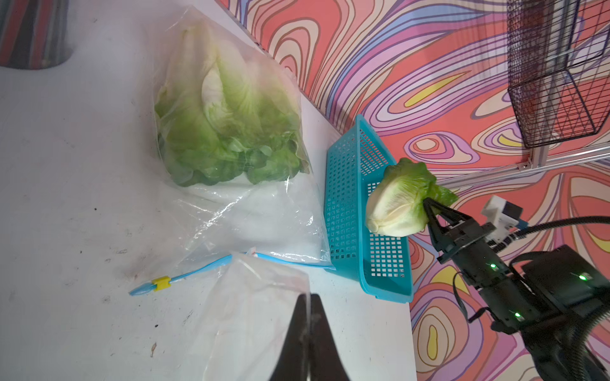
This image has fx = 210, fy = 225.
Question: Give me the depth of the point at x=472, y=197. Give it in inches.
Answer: around 31.3 in

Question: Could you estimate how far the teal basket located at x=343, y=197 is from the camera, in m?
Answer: around 0.430 m

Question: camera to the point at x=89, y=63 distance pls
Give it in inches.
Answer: around 8.4 in

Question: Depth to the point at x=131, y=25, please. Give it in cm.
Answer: around 25.1 cm

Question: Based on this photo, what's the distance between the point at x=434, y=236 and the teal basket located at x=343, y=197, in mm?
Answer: around 175 mm

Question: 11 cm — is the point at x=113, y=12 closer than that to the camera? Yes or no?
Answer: no

